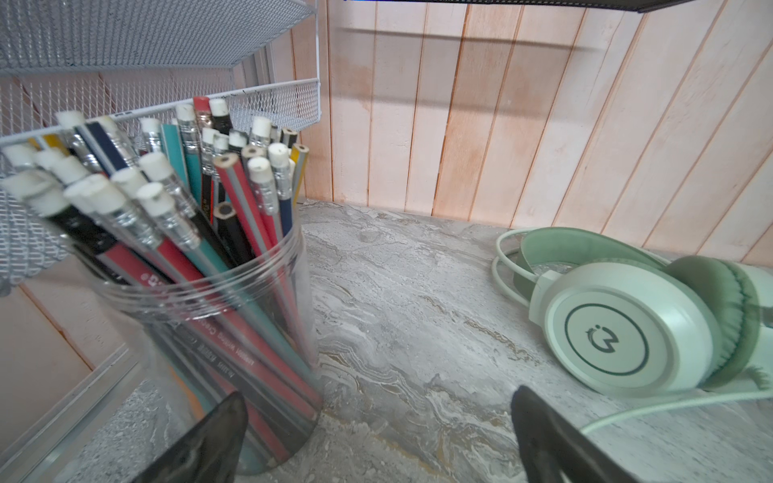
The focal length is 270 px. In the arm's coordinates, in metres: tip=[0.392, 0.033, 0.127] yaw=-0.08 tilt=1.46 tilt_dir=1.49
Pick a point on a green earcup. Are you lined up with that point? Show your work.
Green earcup: at (627, 326)
Going straight down, the gripper lands: below the picture
Offset right in the picture ~ 0.182 m
Offset up in the picture ~ 0.081 m
Picture right, in the arm's axes = (cos(yaw), sin(yaw)) = (cos(-0.08), sin(-0.08)) = (0.997, -0.080)
Picture up, in the arm's axes = (-sin(yaw), cos(yaw)) = (0.080, 0.997)
Move = offset right * picture right + offset up * picture up = 0.182 * (0.997, -0.080) + 0.081 * (0.080, 0.997) = (0.188, 0.066) m
Target = tip + move = (0.392, 0.033) + (0.188, 0.066) = (0.580, 0.099) m
Distance to move = sqrt(0.188**2 + 0.066**2) = 0.199 m
Lined up (within 0.02 m)? 0.199 >= 0.02, so no
